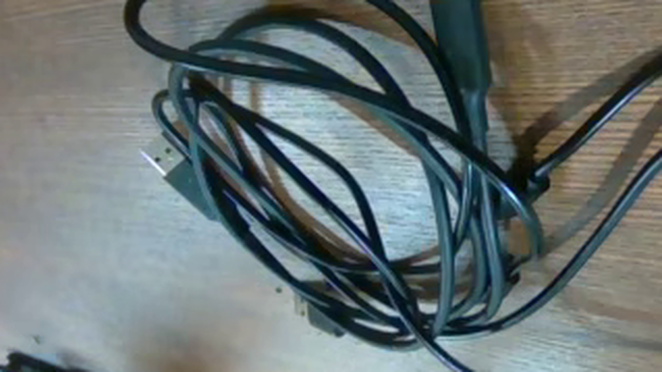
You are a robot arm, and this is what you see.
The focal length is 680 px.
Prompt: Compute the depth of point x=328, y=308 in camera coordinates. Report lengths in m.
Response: 0.26 meters

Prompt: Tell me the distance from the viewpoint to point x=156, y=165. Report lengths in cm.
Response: 27 centimeters

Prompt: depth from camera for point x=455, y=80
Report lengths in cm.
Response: 16 centimeters

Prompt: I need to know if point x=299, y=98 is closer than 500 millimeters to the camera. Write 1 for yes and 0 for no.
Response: 1

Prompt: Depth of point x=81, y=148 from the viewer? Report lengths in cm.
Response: 33 centimeters

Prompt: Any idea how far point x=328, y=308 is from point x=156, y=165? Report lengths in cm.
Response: 9 centimeters

